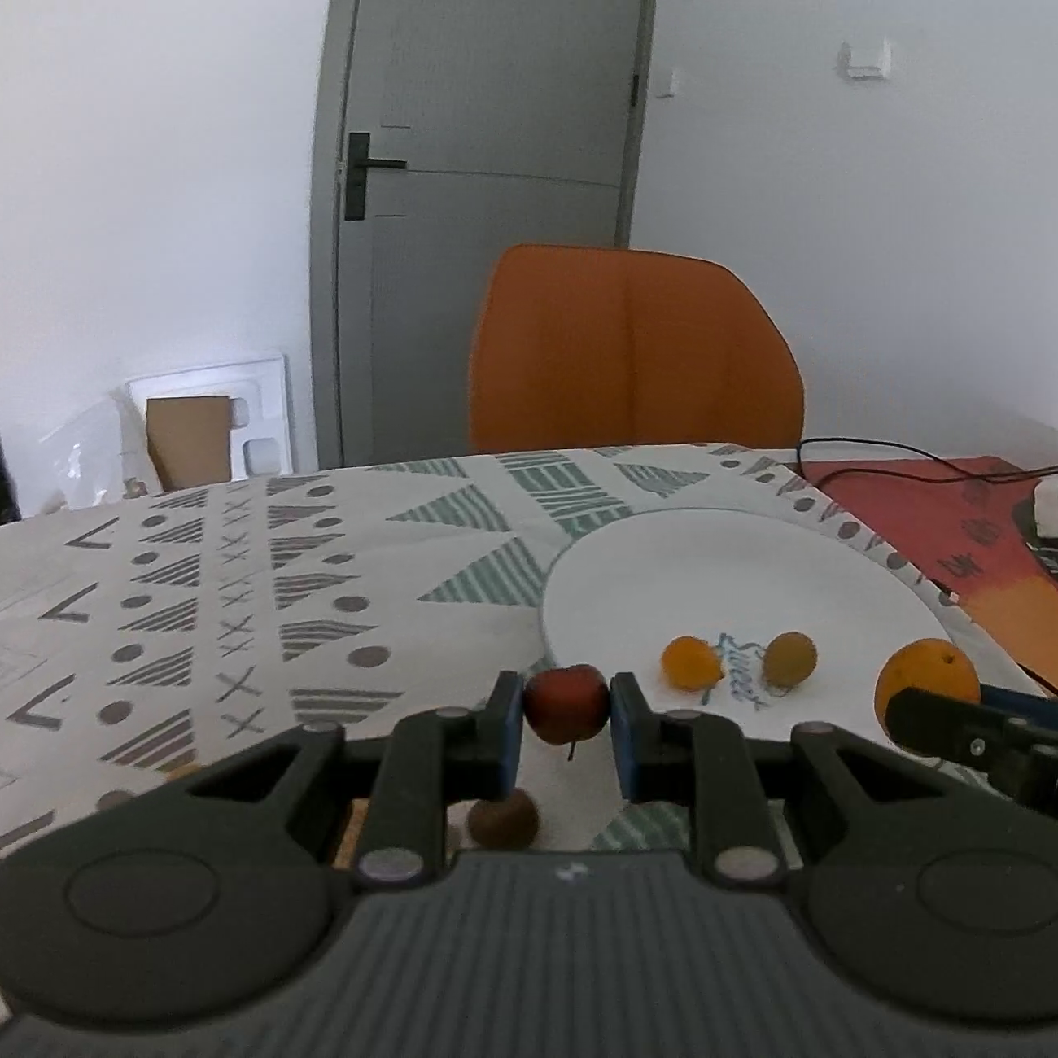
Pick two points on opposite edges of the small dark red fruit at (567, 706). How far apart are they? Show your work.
Actual size ≈ 1.8 cm
Edges: (561, 668), (573, 742)
Size in the image = √((573 - 561)² + (742 - 668)²) = 75 px
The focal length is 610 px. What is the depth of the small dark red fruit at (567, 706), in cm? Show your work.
Distance = focal length × actual size / size in the image = 610 × 1.8 / 75 = 14.6 cm
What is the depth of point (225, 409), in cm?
134.5
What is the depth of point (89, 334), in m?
1.122
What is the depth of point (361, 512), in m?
0.379
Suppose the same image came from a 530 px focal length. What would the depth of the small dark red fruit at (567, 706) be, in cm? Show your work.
Distance = focal length × actual size / size in the image = 530 × 1.8 / 75 = 12.7 cm
